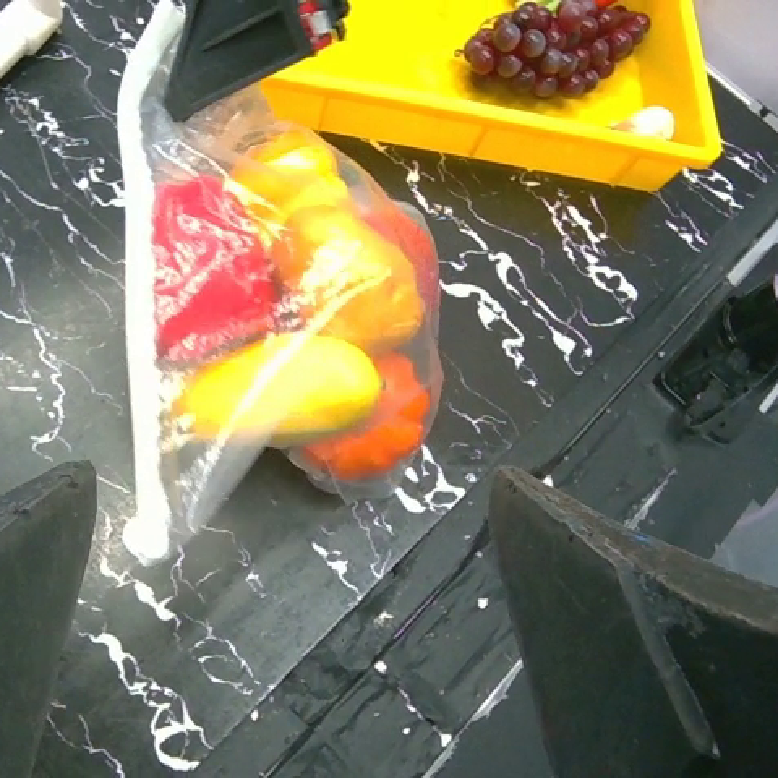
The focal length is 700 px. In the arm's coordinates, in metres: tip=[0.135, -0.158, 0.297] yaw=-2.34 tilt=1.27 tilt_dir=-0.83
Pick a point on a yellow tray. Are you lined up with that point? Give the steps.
Yellow tray: pixel (381, 89)
Where the gripper would land, going straight down: (206, 606)
Error right in the image ~ 0.102 m
Error up in the image ~ 0.348 m
Image right, in the arm's axes = (cos(yaw), sin(yaw)) = (cos(-2.34), sin(-2.34)) = (-0.696, -0.718)
Image up, in the arm's axes = (-sin(yaw), cos(yaw)) = (0.718, -0.696)
Move = error right * image right + error up * image up = 0.102 * (-0.696, -0.718) + 0.348 * (0.718, -0.696) = (0.179, -0.315) m
Target = tip + move = (0.135, -0.158) + (0.179, -0.315) = (0.314, -0.473) m
Distance to move = sqrt(0.179**2 + (-0.315)**2) = 0.362 m
Lined up (within 0.02 m)? 0.362 >= 0.02, so no
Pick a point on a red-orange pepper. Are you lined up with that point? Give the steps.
Red-orange pepper: pixel (357, 454)
Where the gripper would land, going straight down: (206, 606)
Error right in the image ~ 0.075 m
Error up in the image ~ 0.076 m
Image right, in the arm's axes = (cos(yaw), sin(yaw)) = (cos(-2.34), sin(-2.34)) = (-0.696, -0.718)
Image up, in the arm's axes = (-sin(yaw), cos(yaw)) = (0.718, -0.696)
Move = error right * image right + error up * image up = 0.075 * (-0.696, -0.718) + 0.076 * (0.718, -0.696) = (0.002, -0.107) m
Target = tip + move = (0.135, -0.158) + (0.002, -0.107) = (0.137, -0.265) m
Distance to move = sqrt(0.002**2 + (-0.107)**2) = 0.107 m
Lined up (within 0.02 m)? 0.107 >= 0.02, so no
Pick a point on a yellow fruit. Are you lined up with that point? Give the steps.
Yellow fruit: pixel (290, 389)
Where the gripper would land, going straight down: (206, 606)
Error right in the image ~ 0.029 m
Error up in the image ~ 0.091 m
Image right, in the arm's axes = (cos(yaw), sin(yaw)) = (cos(-2.34), sin(-2.34)) = (-0.696, -0.718)
Image up, in the arm's axes = (-sin(yaw), cos(yaw)) = (0.718, -0.696)
Move = error right * image right + error up * image up = 0.029 * (-0.696, -0.718) + 0.091 * (0.718, -0.696) = (0.045, -0.084) m
Target = tip + move = (0.135, -0.158) + (0.045, -0.084) = (0.180, -0.242) m
Distance to move = sqrt(0.045**2 + (-0.084)**2) = 0.095 m
Lined up (within 0.02 m)? 0.095 >= 0.02, so no
